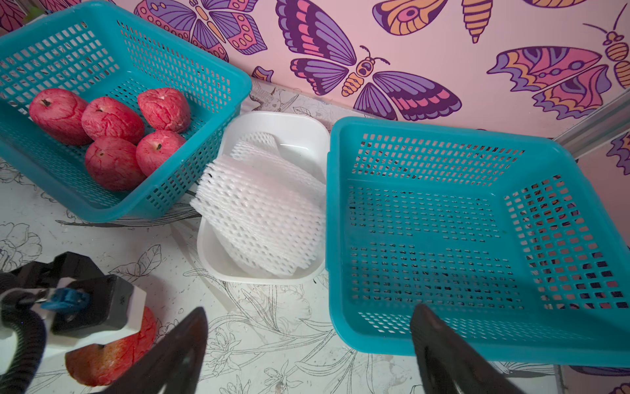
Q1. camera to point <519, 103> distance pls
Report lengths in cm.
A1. approx. 38.6 centimetres

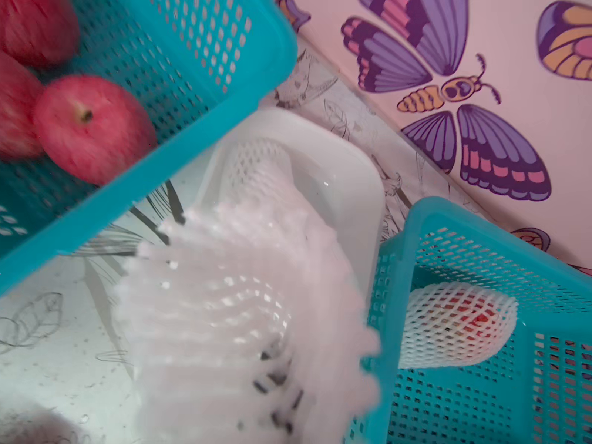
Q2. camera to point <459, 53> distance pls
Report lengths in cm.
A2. approx. 27.6 centimetres

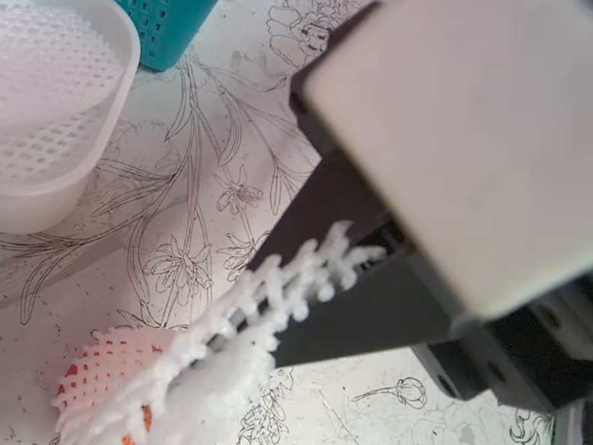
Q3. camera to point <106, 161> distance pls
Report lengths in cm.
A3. approx. 30.6 centimetres

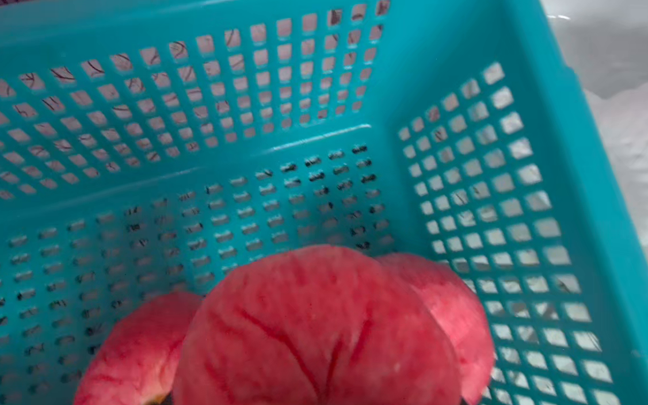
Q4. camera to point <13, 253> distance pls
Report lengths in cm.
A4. approx. 20.2 centimetres

